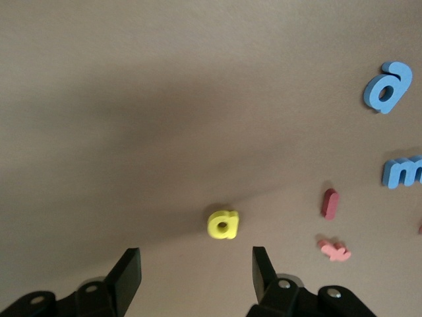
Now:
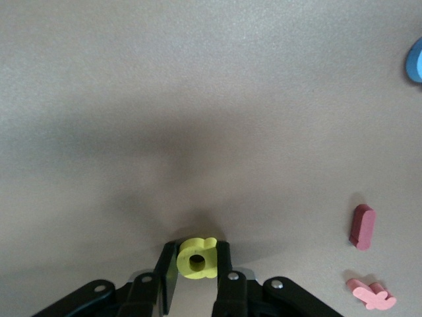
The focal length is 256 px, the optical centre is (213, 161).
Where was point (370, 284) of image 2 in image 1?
[334, 244]
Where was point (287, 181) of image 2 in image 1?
[278, 172]
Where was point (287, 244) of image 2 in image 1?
[276, 215]
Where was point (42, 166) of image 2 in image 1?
[107, 161]
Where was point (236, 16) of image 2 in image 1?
[248, 61]
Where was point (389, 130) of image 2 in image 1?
[351, 138]
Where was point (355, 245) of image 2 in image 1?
[324, 216]
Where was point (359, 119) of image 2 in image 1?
[330, 131]
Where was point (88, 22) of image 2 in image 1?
[146, 64]
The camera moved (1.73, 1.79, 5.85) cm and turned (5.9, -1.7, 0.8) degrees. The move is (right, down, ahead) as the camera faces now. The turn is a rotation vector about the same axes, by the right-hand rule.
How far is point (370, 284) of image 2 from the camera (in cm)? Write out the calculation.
In image 1: (334, 244)
Lens distortion: small
Corrected for the turn = (334, 244) rotated by (-5.9, 1.7, -0.8) degrees = (350, 274)
Disparity in x = 350 − 370 = -20 px
Pixels from centre = 350 − 213 = 137 px
Depth = (focal length × move right − pixels from centre × move ahead) / disparity = (256 × 1.73 − 137 × 5.85) / (-20) = (442.88 − 801.45) / (-20) = -358.57 / (-20) = 17.9 cm
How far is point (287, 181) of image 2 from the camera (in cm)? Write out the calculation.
In image 1: (278, 172)
Lens distortion: small
Corrected for the turn = (278, 172) rotated by (-5.9, 1.7, -0.8) degrees = (287, 198)
Disparity in y = 198 − 181 = 17 px
Pixels from centre = 198 − 161 = 37 px
Depth = (focal length × move down − pixels from centre × move ahead) / disparity = (256 × 1.79 − 37 × 5.85) / 17 = (458.24 − 216.45) / 17 = 241.79 / 17 = 14.2 cm
